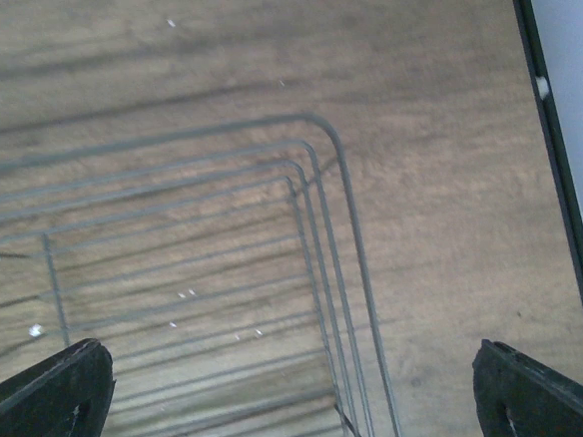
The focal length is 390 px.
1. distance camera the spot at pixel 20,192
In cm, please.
30.8 centimetres.
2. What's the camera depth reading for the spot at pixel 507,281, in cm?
33.9 centimetres.
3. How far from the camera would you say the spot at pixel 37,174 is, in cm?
31.0 centimetres.
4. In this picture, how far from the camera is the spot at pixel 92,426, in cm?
8.5 centimetres.
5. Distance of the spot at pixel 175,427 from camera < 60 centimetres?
Yes.
